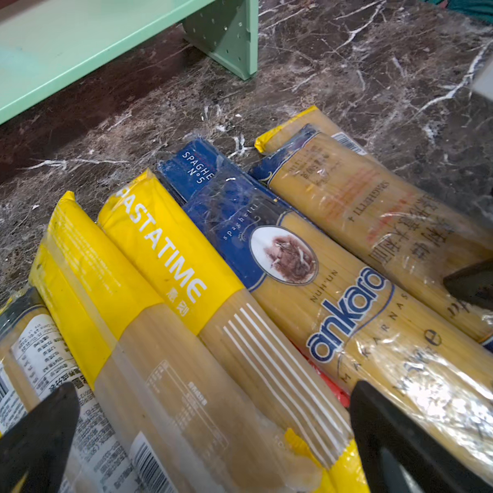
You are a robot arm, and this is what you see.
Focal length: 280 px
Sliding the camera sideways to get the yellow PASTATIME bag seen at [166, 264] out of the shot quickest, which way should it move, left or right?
right

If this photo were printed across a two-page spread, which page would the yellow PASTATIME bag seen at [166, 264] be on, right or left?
left

